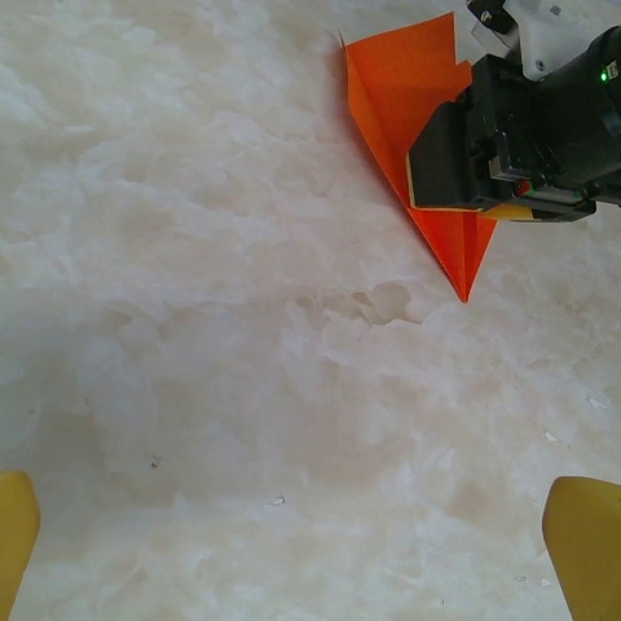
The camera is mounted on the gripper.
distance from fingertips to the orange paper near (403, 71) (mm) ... 325
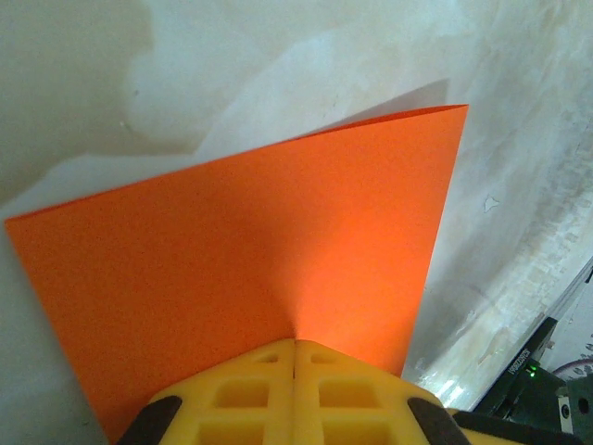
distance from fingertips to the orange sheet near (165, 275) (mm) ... 47
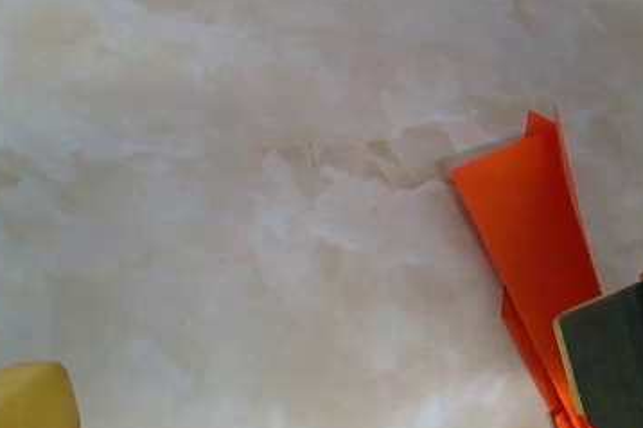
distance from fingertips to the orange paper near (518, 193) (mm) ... 207
